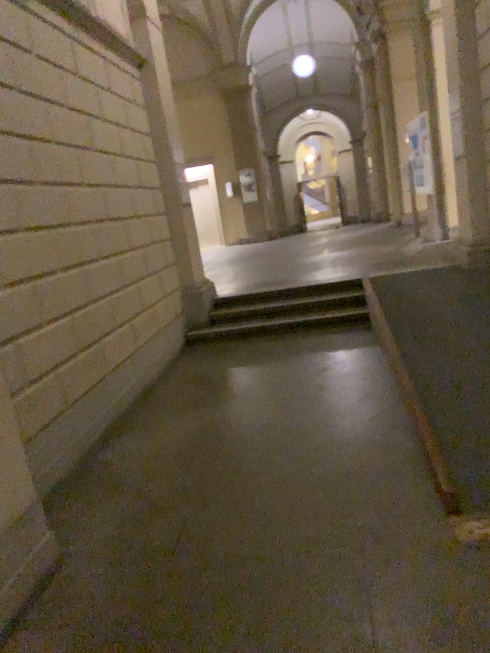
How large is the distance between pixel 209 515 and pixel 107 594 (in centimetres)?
59

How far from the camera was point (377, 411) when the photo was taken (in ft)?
11.3

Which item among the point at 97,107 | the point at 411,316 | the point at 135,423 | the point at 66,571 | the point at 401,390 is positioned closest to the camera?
the point at 66,571

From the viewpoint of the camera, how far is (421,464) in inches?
106

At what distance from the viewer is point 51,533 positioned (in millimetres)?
2389

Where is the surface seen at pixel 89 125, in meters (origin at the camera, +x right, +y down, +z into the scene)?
(-1.20, -1.52, 4.16)

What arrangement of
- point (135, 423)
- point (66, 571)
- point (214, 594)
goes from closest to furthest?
point (214, 594), point (66, 571), point (135, 423)

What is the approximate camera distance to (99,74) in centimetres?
455

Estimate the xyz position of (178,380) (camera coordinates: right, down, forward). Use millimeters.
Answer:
(-579, 540, 4750)

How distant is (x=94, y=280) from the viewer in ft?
12.8

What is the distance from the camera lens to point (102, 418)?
373cm

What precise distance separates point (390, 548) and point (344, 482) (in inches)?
21.6

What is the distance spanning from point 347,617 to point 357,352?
10.2 feet

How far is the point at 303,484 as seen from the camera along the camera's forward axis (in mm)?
2688

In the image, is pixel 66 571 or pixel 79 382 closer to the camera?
pixel 66 571

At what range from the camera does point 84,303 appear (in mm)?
3719

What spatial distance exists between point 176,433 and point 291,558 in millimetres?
1591

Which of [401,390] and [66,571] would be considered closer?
[66,571]

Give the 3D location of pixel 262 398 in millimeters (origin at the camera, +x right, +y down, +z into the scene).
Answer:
(143, 589, 4004)

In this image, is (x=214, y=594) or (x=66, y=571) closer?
(x=214, y=594)

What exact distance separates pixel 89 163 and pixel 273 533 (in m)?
3.03

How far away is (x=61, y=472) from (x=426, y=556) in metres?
2.06

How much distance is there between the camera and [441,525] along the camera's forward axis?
2.22 m
